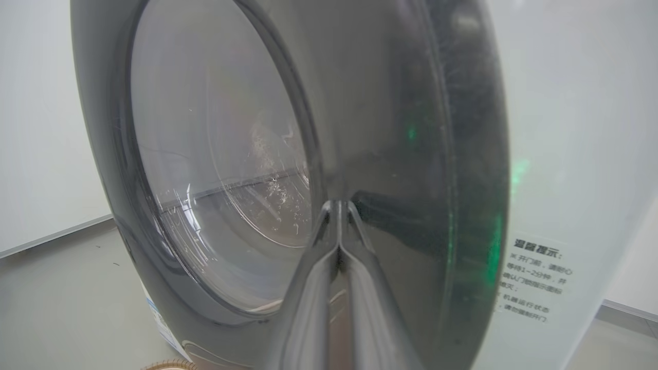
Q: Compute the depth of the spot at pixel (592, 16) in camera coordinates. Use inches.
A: It's 3.1 inches away.
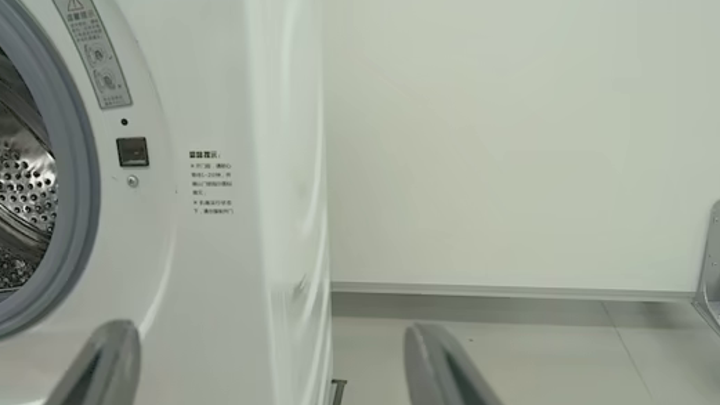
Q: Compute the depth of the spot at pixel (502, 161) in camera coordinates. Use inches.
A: It's 40.0 inches away.
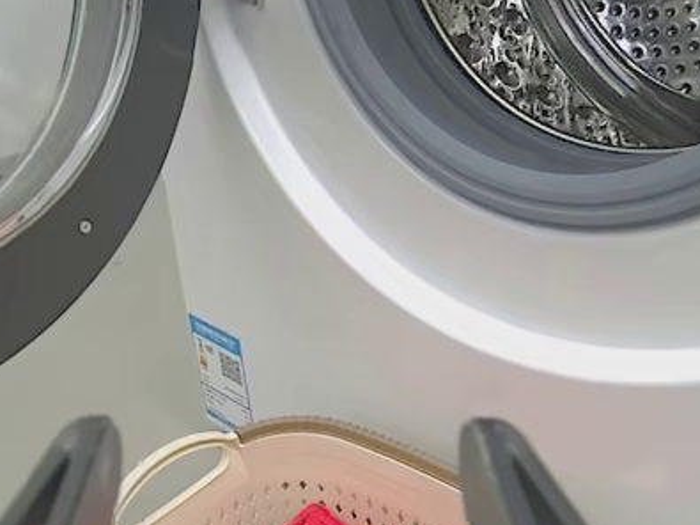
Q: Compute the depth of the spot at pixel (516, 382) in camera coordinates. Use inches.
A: It's 18.9 inches away.
